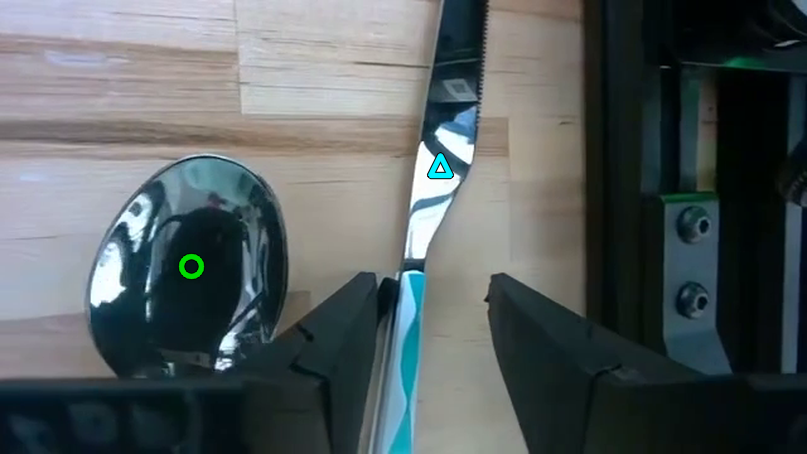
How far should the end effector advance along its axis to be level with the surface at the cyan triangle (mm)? 12 mm
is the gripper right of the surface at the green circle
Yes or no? yes
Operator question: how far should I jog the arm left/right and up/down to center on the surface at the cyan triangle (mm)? 1 mm to the left / 33 mm up
